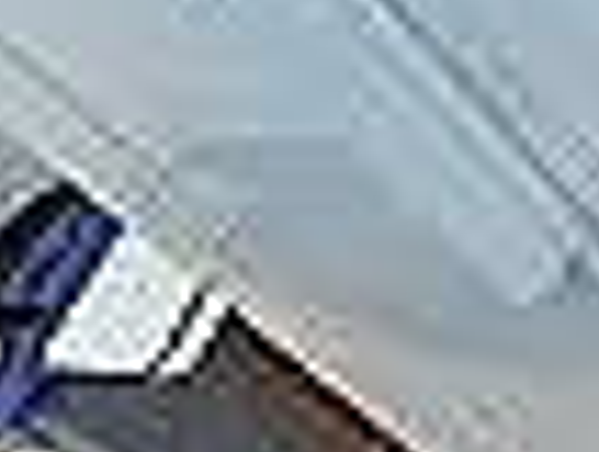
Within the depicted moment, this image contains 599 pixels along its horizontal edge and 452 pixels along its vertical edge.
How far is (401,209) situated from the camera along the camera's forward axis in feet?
1.588

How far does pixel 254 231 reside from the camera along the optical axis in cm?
60.5

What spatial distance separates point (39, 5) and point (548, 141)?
27.1 cm

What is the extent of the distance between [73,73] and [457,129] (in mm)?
249

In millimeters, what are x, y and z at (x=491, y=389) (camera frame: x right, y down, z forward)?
(124, 106, 625)

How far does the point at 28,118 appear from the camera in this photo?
2.067ft

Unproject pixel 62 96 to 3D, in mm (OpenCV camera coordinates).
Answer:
(-130, -73, 581)

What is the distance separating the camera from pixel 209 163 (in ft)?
1.828

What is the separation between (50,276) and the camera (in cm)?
160.8

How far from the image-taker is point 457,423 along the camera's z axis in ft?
2.354

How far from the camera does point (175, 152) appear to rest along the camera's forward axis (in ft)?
1.856

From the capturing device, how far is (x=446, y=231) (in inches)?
16.28

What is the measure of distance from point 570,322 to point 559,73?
0.191 m

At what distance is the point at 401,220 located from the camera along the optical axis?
19.42 inches

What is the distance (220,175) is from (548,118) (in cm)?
24.3

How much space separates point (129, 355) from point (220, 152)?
78.1 cm

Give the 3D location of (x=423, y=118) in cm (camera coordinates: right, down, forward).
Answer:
(5.0, -4.3, 38.9)

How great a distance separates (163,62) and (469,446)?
0.413 m
